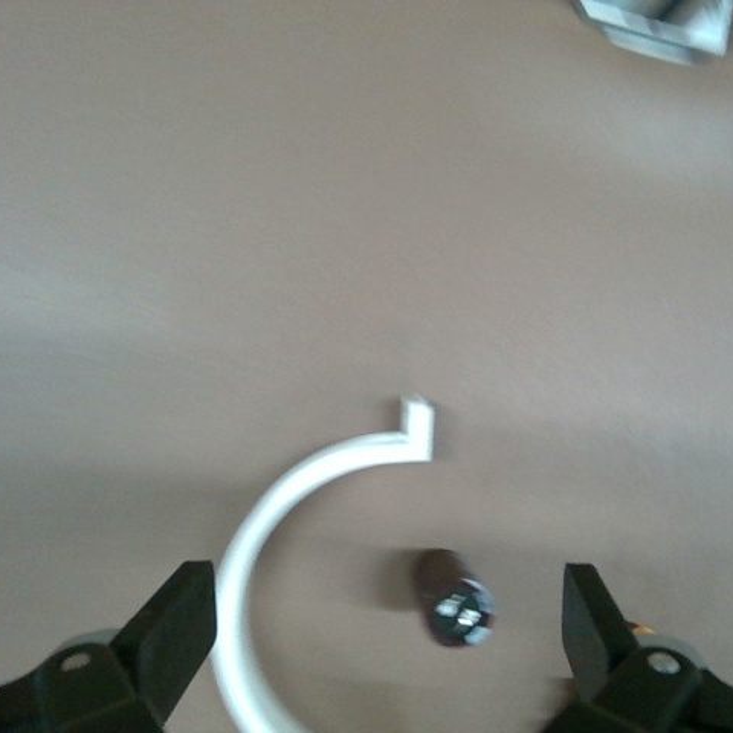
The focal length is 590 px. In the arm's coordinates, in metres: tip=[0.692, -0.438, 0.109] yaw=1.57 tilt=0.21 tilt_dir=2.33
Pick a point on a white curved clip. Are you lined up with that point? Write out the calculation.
White curved clip: at (284, 504)
Where the gripper would land: (367, 521)
Error right in the picture ≈ -0.036 m
Error up in the picture ≈ 0.011 m
Picture right, in the arm's axes = (cos(yaw), sin(yaw)) = (cos(1.57), sin(1.57)) = (0.001, 1.000)
Picture up, in the arm's axes = (-sin(yaw), cos(yaw)) = (-1.000, 0.001)
Move = error right · picture right + error up · picture up = -0.036 · (0.001, 1.000) + 0.011 · (-1.000, 0.001) = (-0.011, -0.036) m
Target = tip + move = (0.692, -0.438) + (-0.011, -0.036) = (0.681, -0.474) m
Distance to move = √((-0.011)² + (-0.036)²) = 0.038 m
Lined up (within 0.02 m)? 0.038 ≥ 0.02, so no
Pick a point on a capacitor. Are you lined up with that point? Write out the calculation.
Capacitor: at (452, 599)
Where the gripper would land: (367, 521)
Error right in the picture ≈ 0.032 m
Error up in the picture ≈ -0.024 m
Picture right, in the arm's axes = (cos(yaw), sin(yaw)) = (cos(1.57), sin(1.57)) = (0.001, 1.000)
Picture up, in the arm's axes = (-sin(yaw), cos(yaw)) = (-1.000, 0.001)
Move = error right · picture right + error up · picture up = 0.032 · (0.001, 1.000) + (-0.024) · (-1.000, 0.001) = (0.024, 0.032) m
Target = tip + move = (0.692, -0.438) + (0.024, 0.032) = (0.716, -0.406) m
Distance to move = √(0.024² + 0.032²) = 0.040 m
Lined up (within 0.02 m)? 0.040 ≥ 0.02, so no
